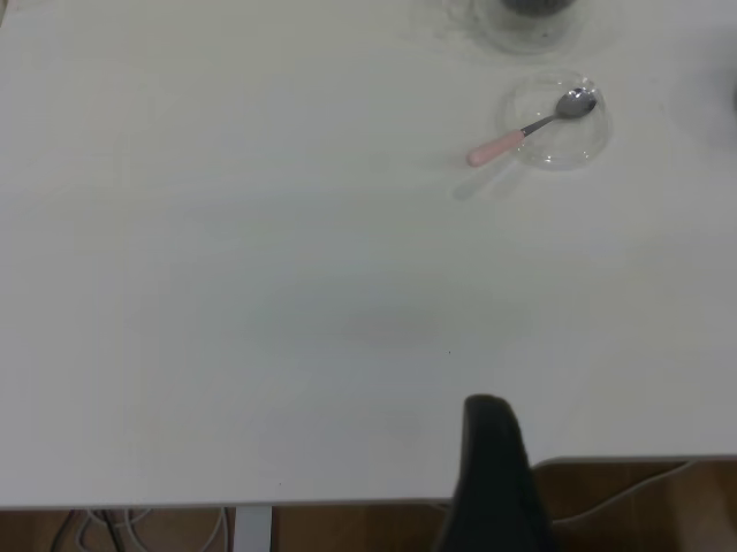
depth at the point at 576,528: 43.1 inches
nearer item, the point at 532,358 vs the spoon @ 521,136: the point at 532,358
distance camera to the point at 21,429: 18.9 inches
camera depth of the point at 432,186: 21.8 inches
viewer distance to the point at 120,424: 18.9 inches
d(the point at 397,482, the spoon @ 521,136): 11.4 inches
the point at 397,482/the point at 252,231 farther from lens: the point at 252,231
